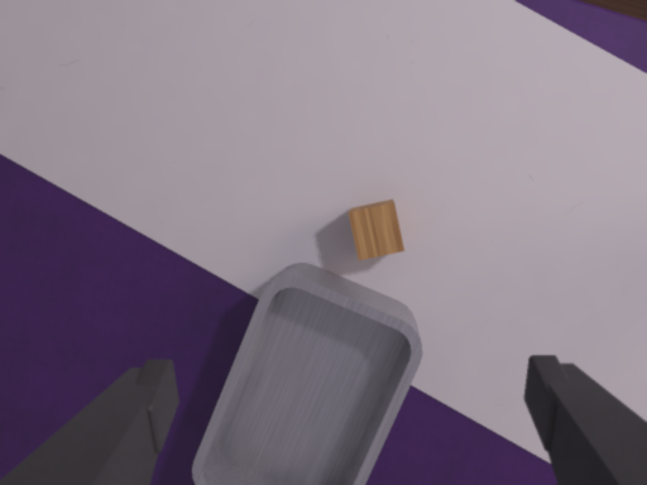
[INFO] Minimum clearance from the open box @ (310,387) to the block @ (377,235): 0.022 m
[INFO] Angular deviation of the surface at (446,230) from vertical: 90 deg
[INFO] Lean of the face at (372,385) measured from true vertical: 90 deg
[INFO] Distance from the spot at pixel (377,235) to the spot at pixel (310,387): 0.128 m
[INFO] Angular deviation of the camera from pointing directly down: 8 deg
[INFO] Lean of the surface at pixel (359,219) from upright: 90 deg
